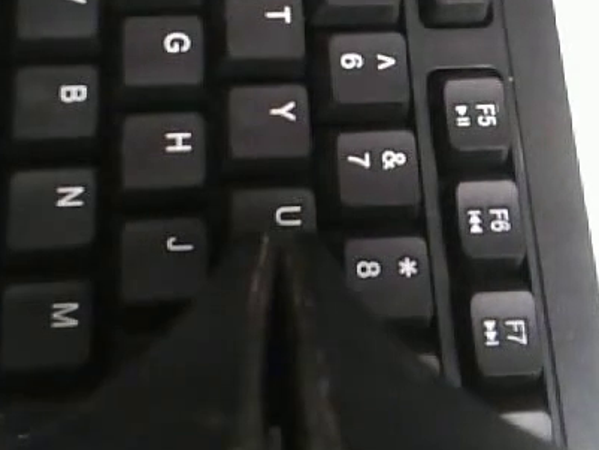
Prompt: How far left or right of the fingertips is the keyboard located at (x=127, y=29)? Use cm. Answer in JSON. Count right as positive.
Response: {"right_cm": -2.7}

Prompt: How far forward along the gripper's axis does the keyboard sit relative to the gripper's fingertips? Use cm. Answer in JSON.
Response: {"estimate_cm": 3.2}

